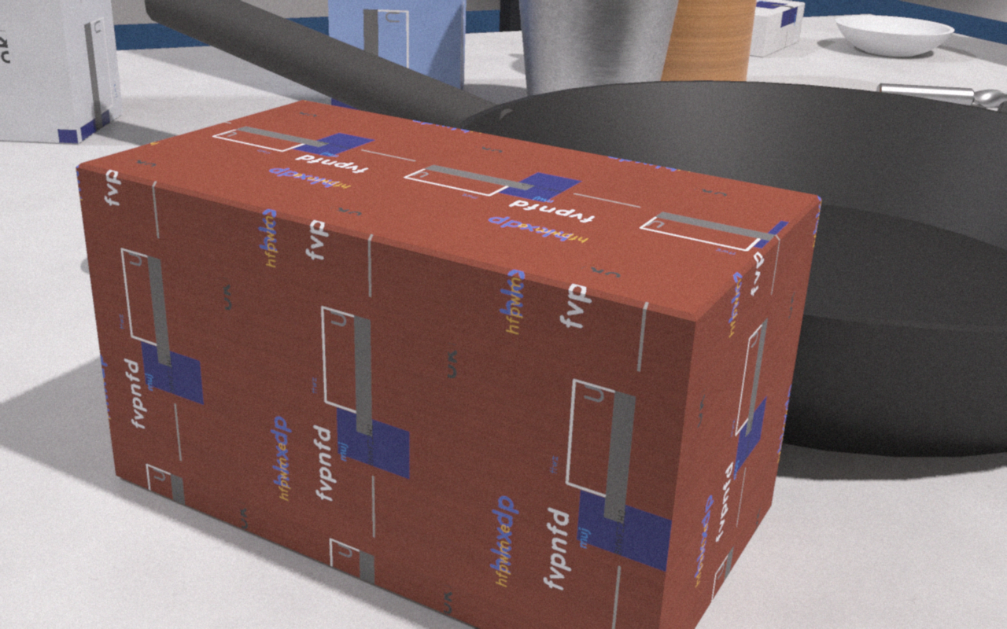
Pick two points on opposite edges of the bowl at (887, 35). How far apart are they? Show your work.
Real span: about 6.8 cm
Opposite edges: (841, 32), (944, 40)
Span in pixels = sqrt((944 - 841)^2 + (40 - 32)^2) = 103 px
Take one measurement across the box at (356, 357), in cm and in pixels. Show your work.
Real span: about 14.6 cm
Opposite edges: (95, 309), (782, 436)
Span in pixels = sqrt((782 - 95)^2 + (436 - 309)^2) = 699 px
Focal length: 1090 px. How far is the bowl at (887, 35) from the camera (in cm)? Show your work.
Depth = focal length * real span / span in pixels = 1090 * 6.8 / 103 = 72.0 cm
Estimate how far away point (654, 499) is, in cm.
17.1
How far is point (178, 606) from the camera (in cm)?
20.5
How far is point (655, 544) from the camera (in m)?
0.174
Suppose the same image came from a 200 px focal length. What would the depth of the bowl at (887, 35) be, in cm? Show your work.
Depth = focal length * real span / span in pixels = 200 * 6.8 / 103 = 13.2 cm
